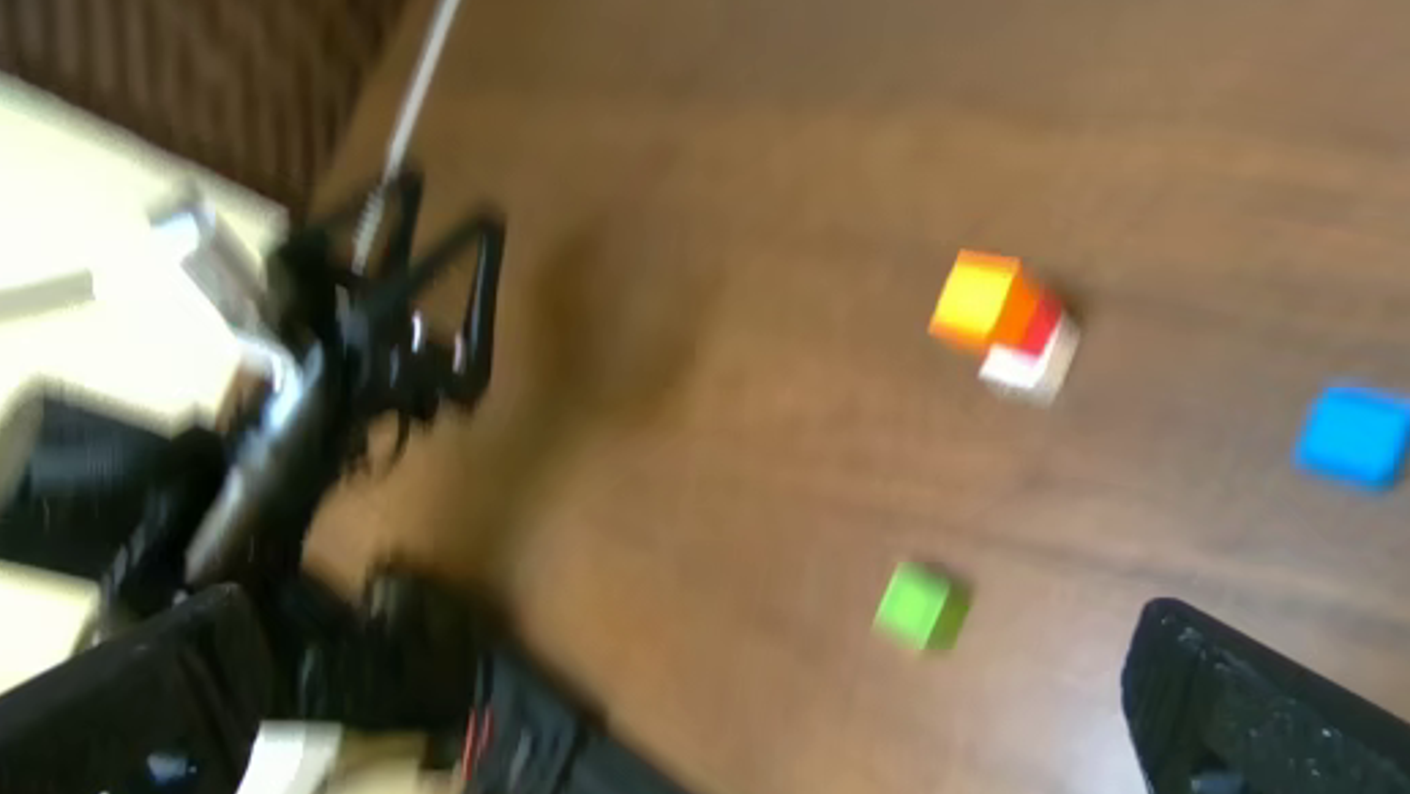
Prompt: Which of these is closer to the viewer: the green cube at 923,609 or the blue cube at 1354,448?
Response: Looks like the blue cube.

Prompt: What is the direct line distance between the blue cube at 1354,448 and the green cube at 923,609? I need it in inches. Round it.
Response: Roughly 6 inches.

